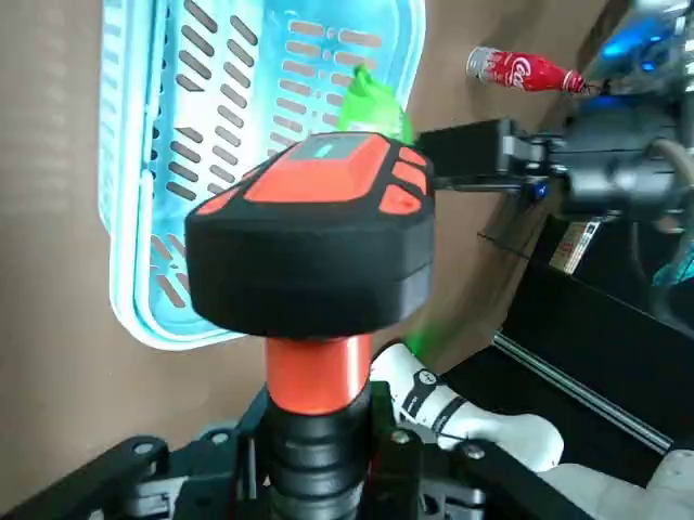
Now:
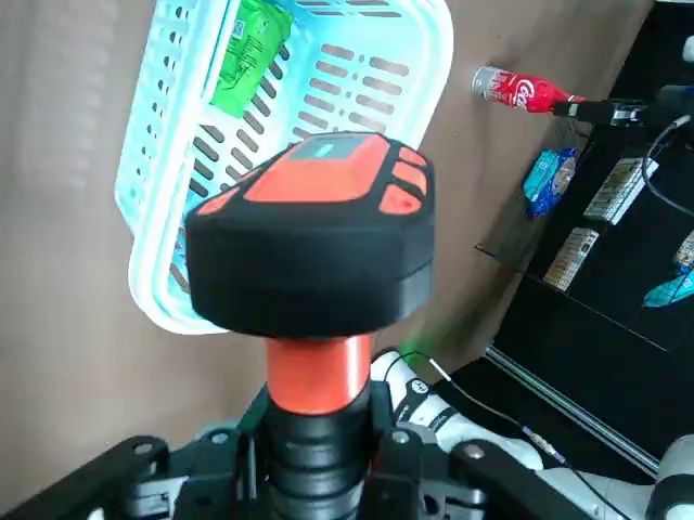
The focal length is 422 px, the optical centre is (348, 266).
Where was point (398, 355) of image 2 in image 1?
[404, 347]
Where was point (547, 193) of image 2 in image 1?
hidden
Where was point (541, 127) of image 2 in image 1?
[539, 105]
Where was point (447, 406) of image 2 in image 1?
[456, 396]
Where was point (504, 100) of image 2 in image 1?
[500, 80]
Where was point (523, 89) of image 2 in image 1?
[519, 67]
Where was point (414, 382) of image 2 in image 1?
[422, 373]
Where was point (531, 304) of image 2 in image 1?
[538, 290]
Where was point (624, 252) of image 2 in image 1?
[630, 232]
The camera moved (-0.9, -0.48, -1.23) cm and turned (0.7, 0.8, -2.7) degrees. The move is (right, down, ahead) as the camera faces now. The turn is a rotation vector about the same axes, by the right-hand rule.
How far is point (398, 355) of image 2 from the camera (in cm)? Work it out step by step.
Same point in image 1: (404, 347)
Lens distortion: small
Without the rotation = (404, 347) rotated by (-0.7, -0.8, 2.7) degrees = (394, 355)
Parallax in x = 394 - 398 = -4 px, too small to triangulate
Depth by eye ≈ 99.8 cm
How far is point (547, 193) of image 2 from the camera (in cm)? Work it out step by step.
Same point in image 1: hidden, so can't triangulate
Depth by eye ≈ 102.4 cm
